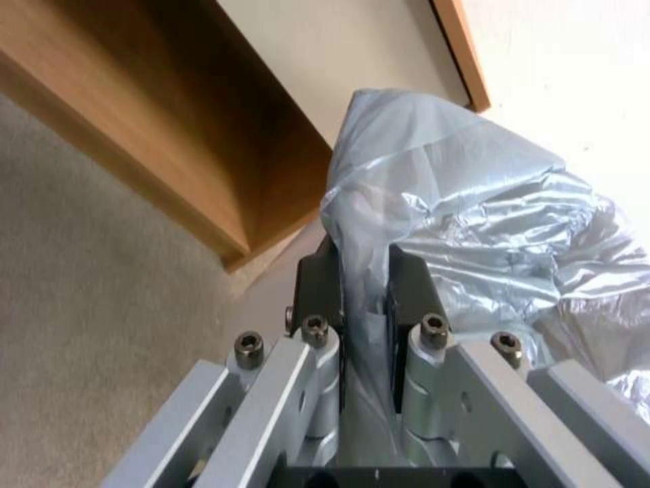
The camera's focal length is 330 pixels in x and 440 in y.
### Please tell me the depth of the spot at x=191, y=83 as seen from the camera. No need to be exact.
~52 cm.

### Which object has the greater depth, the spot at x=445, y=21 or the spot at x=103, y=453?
The spot at x=103, y=453.

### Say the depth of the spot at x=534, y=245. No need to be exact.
~17 cm.

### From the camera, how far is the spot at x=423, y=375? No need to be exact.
~9 cm.

